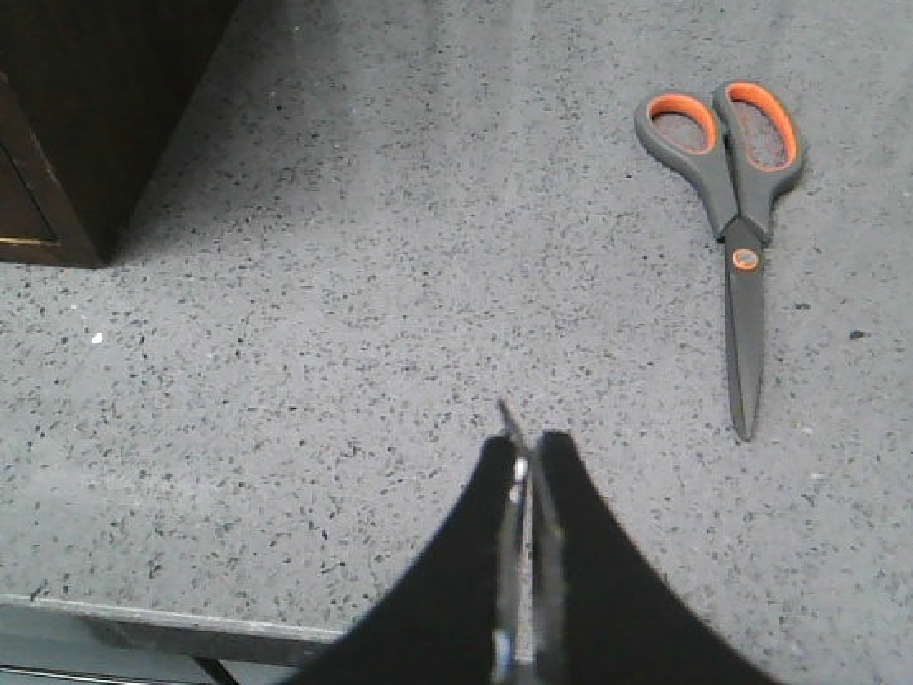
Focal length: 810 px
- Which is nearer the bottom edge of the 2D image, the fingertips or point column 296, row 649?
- Point column 296, row 649 is nearer the bottom of the 2D image than the fingertips.
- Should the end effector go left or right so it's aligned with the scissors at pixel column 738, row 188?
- Right, no doubt.
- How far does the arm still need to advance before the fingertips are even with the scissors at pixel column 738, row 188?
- The scissors at pixel column 738, row 188 is 25.5 centimeters ahead.
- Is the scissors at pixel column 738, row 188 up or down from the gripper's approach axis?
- The gripper should go down.
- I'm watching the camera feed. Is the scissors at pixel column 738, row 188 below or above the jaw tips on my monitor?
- In the picture, the scissors at pixel column 738, row 188 is above the jaw tips.
